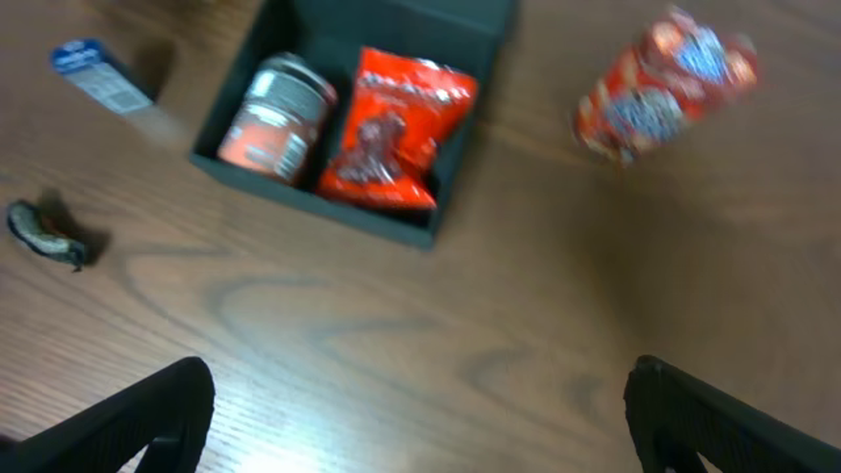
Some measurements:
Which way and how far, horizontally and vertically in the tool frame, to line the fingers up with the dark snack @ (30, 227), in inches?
left: 12.7; down: 2.8
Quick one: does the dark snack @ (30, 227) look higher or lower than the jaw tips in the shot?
higher
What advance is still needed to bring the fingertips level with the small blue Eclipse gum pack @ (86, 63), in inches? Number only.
11.1
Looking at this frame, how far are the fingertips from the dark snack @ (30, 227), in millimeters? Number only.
413
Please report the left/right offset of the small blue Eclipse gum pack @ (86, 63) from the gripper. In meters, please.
left: 0.260
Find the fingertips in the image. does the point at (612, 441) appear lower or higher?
lower
